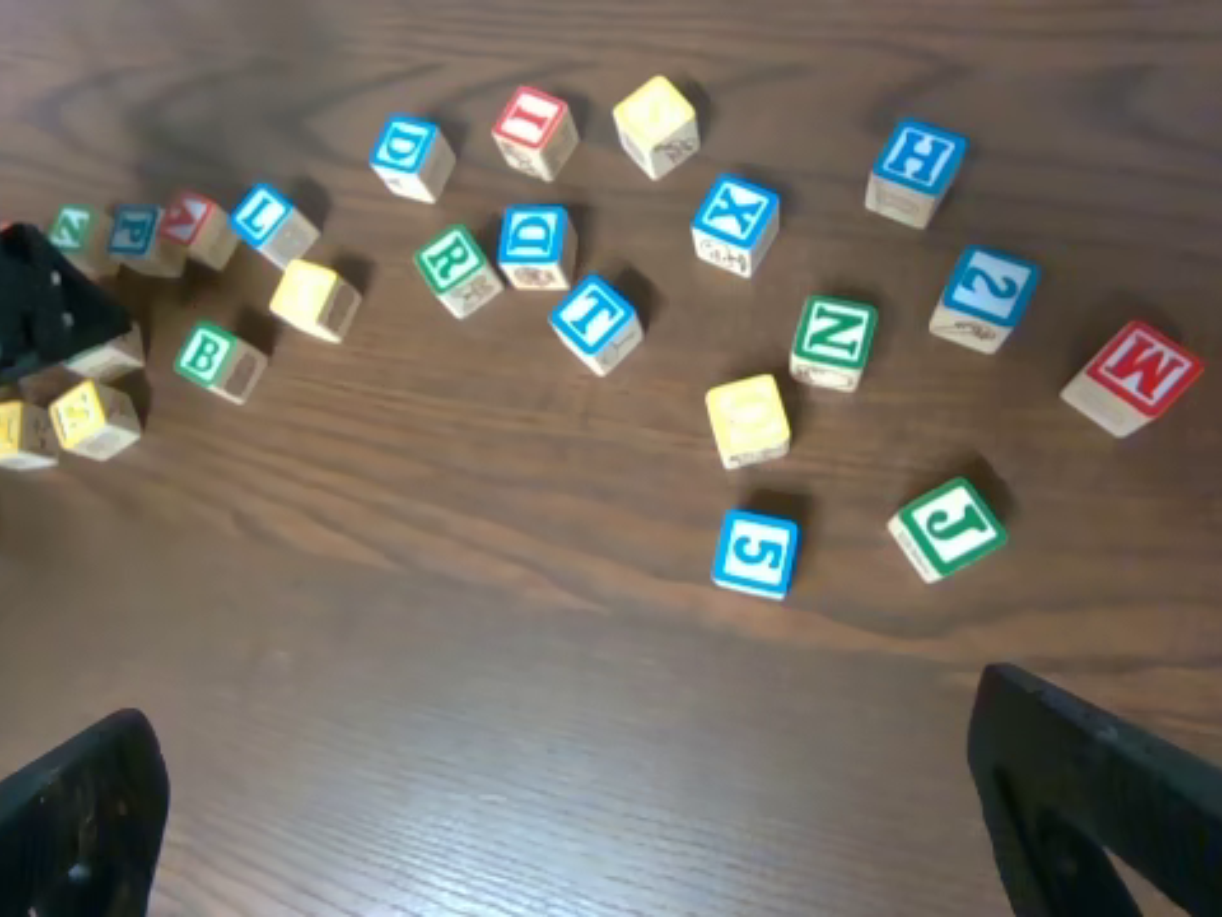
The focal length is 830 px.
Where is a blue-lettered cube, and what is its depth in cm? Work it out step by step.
Location: (737, 220)
Edges: (716, 263), (755, 185)
Apparent size = sqrt((755 - 716)**2 + (263 - 185)**2) = 87 px
Actual size ~ 3.8 cm
Depth = focal length * actual size / apparent size = 830 * 3.8 / 87 = 36.3 cm
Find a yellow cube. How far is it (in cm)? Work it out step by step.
Location: (742, 403)
Edges: (738, 383), (760, 462)
Apparent size = sqrt((760 - 738)**2 + (462 - 383)**2) = 82 px
Actual size ~ 3.5 cm
Depth = focal length * actual size / apparent size = 830 * 3.5 / 82 = 35.4 cm
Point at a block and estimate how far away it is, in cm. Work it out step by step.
Location: (1134, 383)
Edges: (1102, 352), (1165, 411)
Apparent size = sqrt((1165 - 1102)**2 + (411 - 352)**2) = 86 px
Actual size ~ 3.1 cm
Depth = focal length * actual size / apparent size = 830 * 3.1 / 86 = 29.9 cm
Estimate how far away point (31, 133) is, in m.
0.551
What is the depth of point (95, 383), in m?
0.454
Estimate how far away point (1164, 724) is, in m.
0.315
